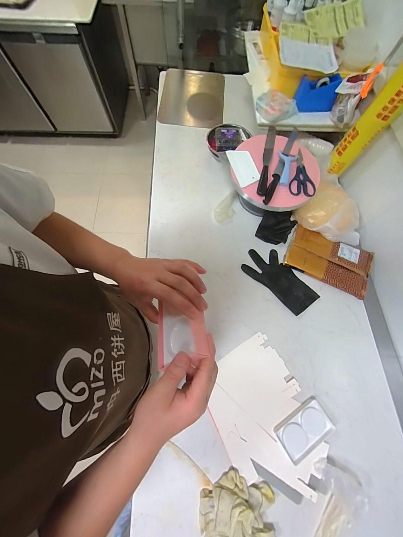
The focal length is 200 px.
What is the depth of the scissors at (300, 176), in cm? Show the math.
Edges: (298, 152), (315, 193)
Real span across the view ≈ 14.5 cm
Span in the image = √((315 − 298)² + (193 − 152)²) = 44 px
Depth = focal length × real span / span in the image = 200 × 14.5 / 44 = 65.9 cm
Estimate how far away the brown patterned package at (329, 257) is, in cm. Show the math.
Edges: (288, 245), (368, 276)
Real span across the view ≈ 29.4 cm
Span in the image = √((368 − 288)² + (276 − 245)²) = 86 px
Depth = focal length × real span / span in the image = 200 × 29.4 / 86 = 68.4 cm
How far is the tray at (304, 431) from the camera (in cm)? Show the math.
Edges: (283, 448), (325, 412)
Real span across the view ≈ 14.6 cm
Span in the image = √((325 − 283)² + (448 − 412)²) = 55 px
Depth = focal length × real span / span in the image = 200 × 14.6 / 55 = 53.1 cm
